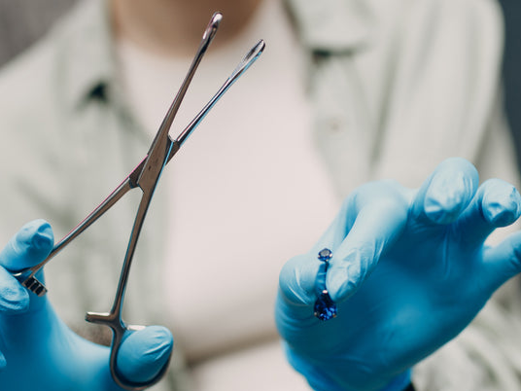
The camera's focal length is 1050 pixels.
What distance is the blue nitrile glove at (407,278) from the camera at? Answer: Approx. 445 mm.
